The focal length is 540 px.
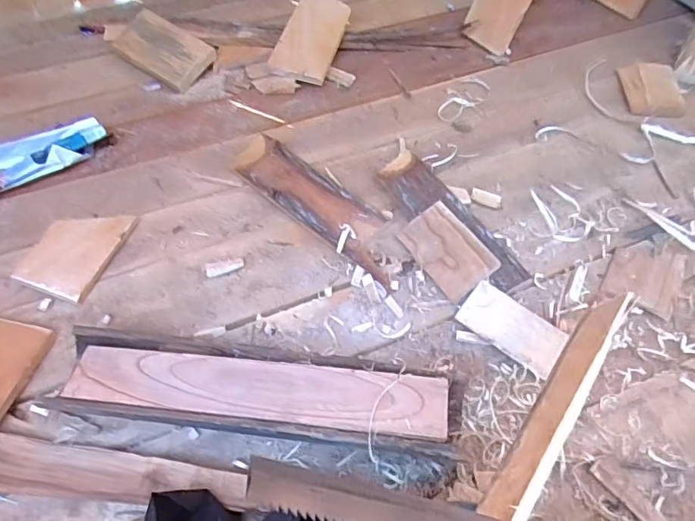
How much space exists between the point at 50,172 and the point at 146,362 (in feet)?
1.18

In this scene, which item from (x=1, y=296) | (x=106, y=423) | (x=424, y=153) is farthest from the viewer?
(x=424, y=153)

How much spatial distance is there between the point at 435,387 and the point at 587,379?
0.16m

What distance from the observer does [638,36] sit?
3.361 feet

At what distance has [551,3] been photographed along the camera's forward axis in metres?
1.10

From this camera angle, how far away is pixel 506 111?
0.90 metres

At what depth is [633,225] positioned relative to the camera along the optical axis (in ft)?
2.44

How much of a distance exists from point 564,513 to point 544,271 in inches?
11.43

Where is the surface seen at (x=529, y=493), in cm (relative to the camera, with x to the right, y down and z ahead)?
(11.8, 15.2, 35.3)

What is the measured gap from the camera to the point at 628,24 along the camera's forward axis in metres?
1.05

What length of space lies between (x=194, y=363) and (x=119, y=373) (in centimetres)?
7.9

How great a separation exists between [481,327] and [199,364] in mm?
324

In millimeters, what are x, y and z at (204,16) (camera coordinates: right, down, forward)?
(-267, -456, 997)

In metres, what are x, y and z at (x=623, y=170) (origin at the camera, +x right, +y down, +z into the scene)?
(0.413, -0.135, 0.817)

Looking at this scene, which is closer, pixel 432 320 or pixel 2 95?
pixel 432 320

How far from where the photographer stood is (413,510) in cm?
31.1

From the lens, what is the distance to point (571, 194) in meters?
0.79

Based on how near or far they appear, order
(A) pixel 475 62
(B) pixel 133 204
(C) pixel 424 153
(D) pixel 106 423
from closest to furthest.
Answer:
(D) pixel 106 423 < (B) pixel 133 204 < (C) pixel 424 153 < (A) pixel 475 62

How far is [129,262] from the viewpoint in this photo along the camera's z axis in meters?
0.69

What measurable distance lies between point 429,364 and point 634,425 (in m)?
0.23

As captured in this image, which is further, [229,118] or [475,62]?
[475,62]

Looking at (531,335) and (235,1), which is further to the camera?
(235,1)

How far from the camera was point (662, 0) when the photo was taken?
1.08m
